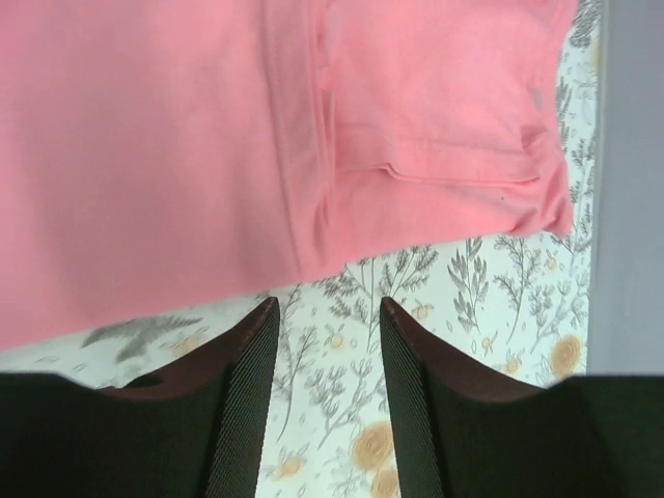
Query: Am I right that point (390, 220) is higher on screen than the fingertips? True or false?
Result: true
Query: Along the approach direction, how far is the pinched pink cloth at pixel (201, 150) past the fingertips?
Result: 10.1 centimetres
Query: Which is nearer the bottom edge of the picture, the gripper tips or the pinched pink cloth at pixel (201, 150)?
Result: the gripper tips
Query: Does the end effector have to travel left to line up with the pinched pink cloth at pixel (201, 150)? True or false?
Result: true
